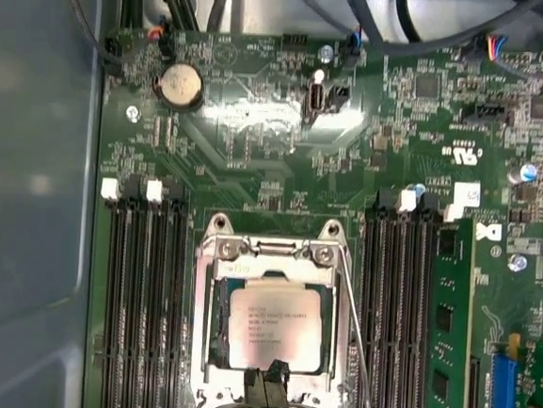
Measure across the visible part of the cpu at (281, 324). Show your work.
Physical size ≈ 4.4 cm
Edge pixels: (229, 322), (321, 327)
Apparent size = sqrt((321 - 229)^2 + (327 - 322)^2) = 92 px
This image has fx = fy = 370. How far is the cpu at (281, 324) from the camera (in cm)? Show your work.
Depth = focal length * physical size / apparent size = 370 * 4.4 / 92 = 17.7 cm
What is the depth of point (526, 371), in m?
0.168
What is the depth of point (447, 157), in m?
0.188
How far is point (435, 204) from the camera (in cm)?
16.8
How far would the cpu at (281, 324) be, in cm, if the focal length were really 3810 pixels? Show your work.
Depth = focal length * physical size / apparent size = 3810 * 4.4 / 92 = 182.2 cm
